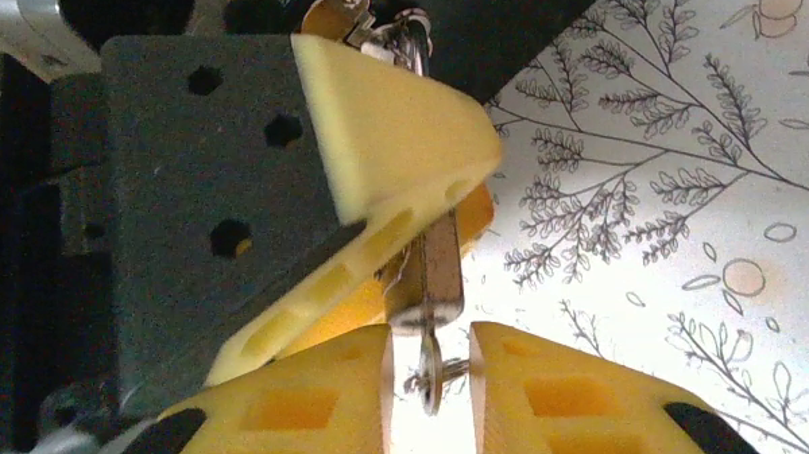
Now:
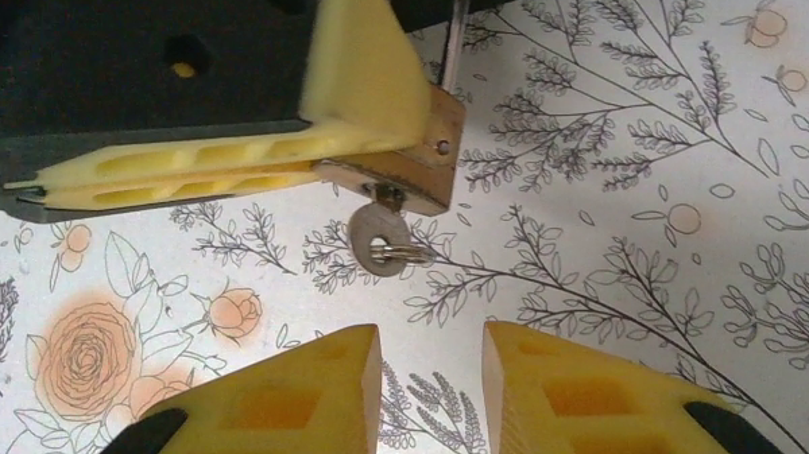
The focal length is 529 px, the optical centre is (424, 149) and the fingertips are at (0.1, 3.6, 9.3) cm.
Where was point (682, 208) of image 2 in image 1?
[737, 264]
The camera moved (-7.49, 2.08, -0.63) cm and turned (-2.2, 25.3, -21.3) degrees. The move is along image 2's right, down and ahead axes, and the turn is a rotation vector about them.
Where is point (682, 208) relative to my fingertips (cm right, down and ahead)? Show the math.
Match in image 1: (737, 264)
Lens distortion: small
Corrected for the turn = (737, 264) rotated by (2.2, -25.3, 21.3) degrees = (427, 283)
Shift in x = 427 - 682 = -255 px
Pixels from centre = 427 - 424 = 3 px
Depth = (focal length * move right - pixels from centre * move ahead) / shift = (529 * (-7.49) - 3 * (-0.63)) / (-255) = (-3962.21 - (-1.89)) / (-255) = -3960.32 / (-255) = 15.5 cm
Right of the camera = (x - centre x) * depth / focal length = (682 - 424) * 15.5 / 529 = 7.6 cm
Down from the camera = (y - centre y) * depth / focal length = (208 - 149) * 15.5 / 529 = 1.7 cm
Offset = (right, down, depth) - fingertips = (7.6, 1.7, 15.5) - (0.1, 3.6, 9.3) = (7.5, -1.9, 6.2) cm
Between the fingers? no
